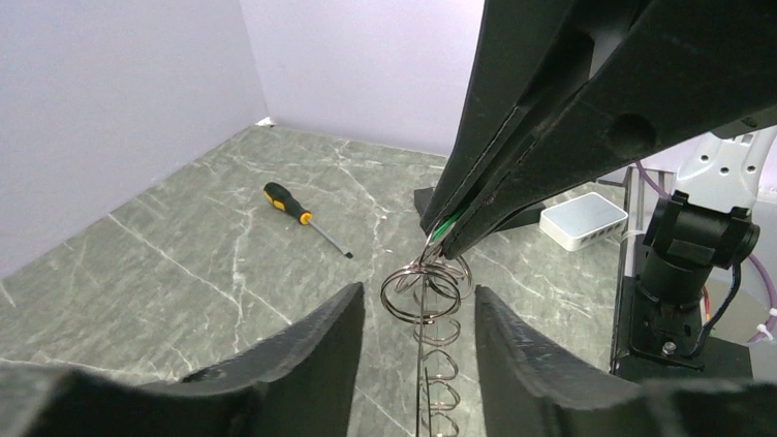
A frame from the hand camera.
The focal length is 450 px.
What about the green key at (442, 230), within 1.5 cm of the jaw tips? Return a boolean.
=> False
